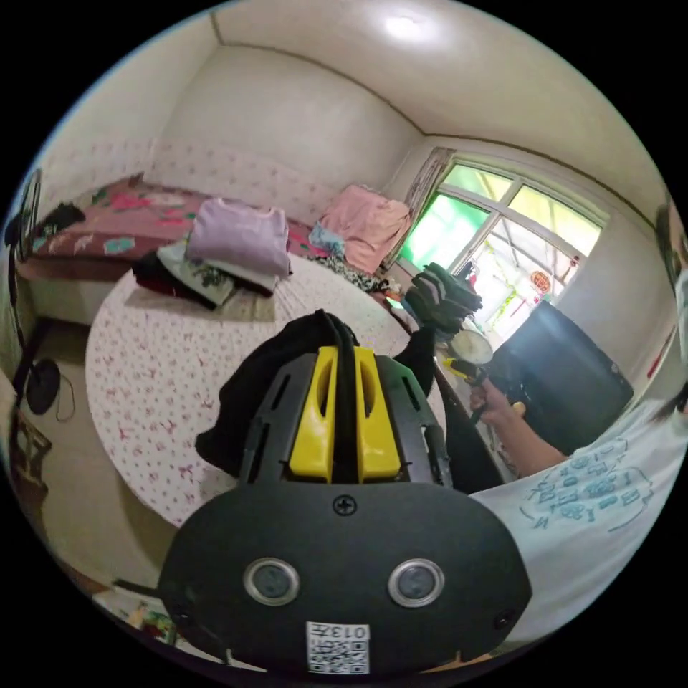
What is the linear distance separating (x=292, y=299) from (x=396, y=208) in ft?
6.377

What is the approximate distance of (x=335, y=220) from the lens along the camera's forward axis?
7.445ft

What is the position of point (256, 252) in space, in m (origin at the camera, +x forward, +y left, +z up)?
(0.513, 0.266, 0.283)

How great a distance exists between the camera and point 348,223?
2.132 m

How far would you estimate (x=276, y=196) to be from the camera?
2099mm

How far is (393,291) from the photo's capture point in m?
1.864

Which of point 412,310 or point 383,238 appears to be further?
point 383,238

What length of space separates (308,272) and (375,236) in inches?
53.85

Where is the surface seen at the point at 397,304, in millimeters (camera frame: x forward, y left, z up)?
(1352, -348, 317)

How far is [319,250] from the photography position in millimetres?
1847

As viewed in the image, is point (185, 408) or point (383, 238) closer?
point (185, 408)

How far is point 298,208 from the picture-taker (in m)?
2.329

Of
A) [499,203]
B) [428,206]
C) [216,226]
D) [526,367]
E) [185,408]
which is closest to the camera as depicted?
[185,408]

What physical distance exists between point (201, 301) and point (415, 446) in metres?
0.651

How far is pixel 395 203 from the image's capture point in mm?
1897

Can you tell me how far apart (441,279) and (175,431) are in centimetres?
132.2

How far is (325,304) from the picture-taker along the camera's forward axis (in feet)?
2.965

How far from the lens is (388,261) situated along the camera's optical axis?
88.74 inches

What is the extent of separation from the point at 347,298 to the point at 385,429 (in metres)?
1.064

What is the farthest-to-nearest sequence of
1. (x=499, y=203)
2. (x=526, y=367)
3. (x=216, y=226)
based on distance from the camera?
(x=499, y=203)
(x=526, y=367)
(x=216, y=226)

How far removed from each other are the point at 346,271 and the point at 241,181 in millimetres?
1952

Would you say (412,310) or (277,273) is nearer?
(277,273)

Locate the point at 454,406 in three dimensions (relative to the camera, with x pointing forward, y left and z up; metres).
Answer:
(0.891, -0.532, -0.282)
